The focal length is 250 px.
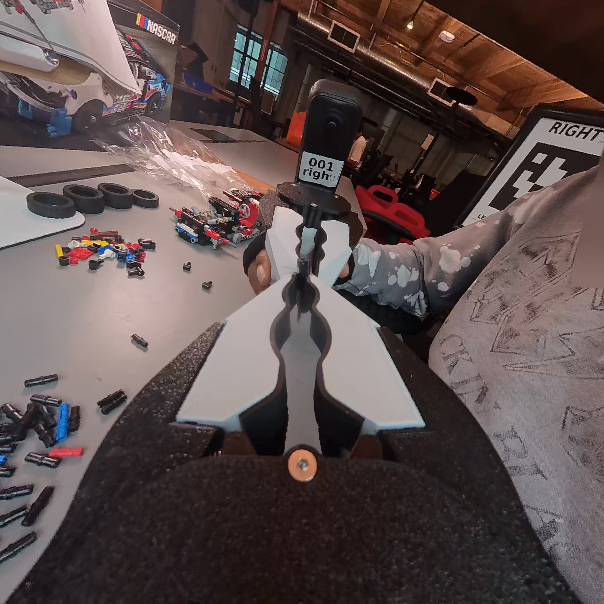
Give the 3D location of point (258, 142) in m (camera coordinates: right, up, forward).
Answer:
(-0.225, 0.827, 1.316)

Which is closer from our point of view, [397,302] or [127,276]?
[127,276]

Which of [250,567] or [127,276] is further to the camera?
[127,276]

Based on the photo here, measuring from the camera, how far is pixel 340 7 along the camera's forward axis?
4818 mm

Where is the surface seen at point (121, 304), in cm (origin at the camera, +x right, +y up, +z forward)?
(-18.2, -0.2, 25.5)

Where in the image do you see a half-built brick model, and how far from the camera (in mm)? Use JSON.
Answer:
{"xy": [217, 224], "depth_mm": 405}

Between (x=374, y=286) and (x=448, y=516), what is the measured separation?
371 millimetres

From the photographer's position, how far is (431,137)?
4.939 metres

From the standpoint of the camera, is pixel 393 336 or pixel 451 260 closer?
pixel 393 336

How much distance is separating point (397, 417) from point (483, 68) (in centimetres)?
694.5

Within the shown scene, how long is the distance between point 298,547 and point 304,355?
0.259 meters

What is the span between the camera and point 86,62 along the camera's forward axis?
26.6cm

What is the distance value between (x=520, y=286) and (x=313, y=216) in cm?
22.4

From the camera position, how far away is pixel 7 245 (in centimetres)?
25.2

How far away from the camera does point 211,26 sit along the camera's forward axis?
380.2 centimetres

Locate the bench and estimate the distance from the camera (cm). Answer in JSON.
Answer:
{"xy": [98, 313], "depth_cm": 23.7}

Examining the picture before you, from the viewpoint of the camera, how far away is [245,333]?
9.2cm

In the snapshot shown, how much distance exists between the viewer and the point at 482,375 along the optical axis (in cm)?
24.4

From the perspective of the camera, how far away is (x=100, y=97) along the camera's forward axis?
0.475m
